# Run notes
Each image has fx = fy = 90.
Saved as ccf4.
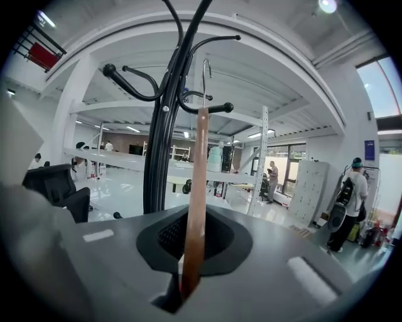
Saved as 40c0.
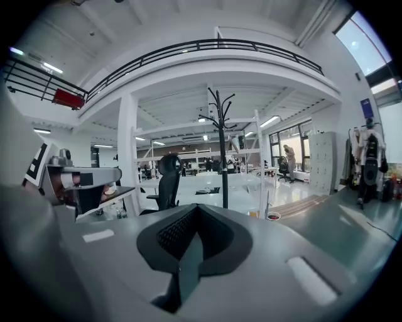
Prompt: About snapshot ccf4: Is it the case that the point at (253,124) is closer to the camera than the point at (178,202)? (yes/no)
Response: yes

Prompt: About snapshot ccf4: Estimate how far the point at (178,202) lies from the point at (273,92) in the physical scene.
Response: approximately 234.1 cm

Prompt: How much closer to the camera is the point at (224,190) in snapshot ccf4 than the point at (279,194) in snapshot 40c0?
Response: 124.5 cm

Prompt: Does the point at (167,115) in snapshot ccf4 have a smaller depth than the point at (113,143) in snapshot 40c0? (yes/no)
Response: yes

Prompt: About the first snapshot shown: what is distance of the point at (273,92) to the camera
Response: approximately 128.3 cm

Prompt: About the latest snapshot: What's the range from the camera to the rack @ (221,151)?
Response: approximately 83.0 cm

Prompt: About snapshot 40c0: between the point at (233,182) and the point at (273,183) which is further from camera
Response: the point at (273,183)

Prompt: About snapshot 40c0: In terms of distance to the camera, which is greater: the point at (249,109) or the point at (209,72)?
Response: the point at (249,109)

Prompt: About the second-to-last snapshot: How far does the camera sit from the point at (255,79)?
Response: approximately 115.2 cm

